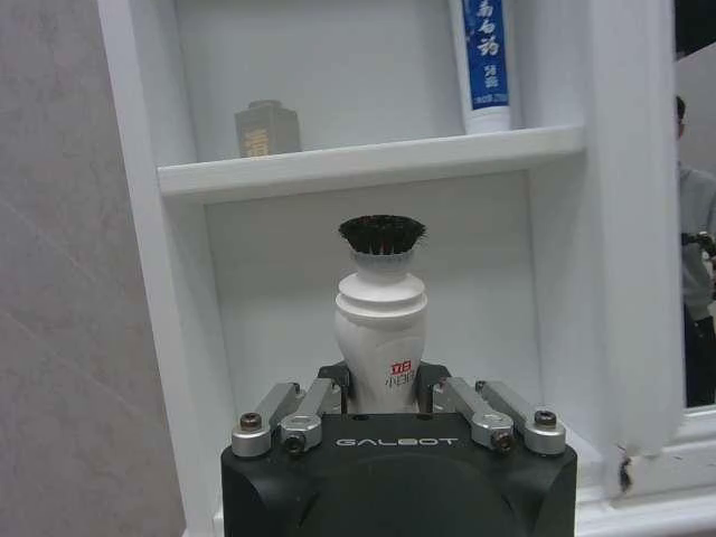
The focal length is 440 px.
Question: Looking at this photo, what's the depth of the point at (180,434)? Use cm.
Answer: around 26.0cm

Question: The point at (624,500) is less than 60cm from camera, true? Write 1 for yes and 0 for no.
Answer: 1

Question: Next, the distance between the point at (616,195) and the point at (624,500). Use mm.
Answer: around 187mm

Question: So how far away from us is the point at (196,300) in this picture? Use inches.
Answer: around 11.3in

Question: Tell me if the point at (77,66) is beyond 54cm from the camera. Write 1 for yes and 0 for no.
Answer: 0

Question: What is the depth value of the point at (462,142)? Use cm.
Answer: around 25.6cm

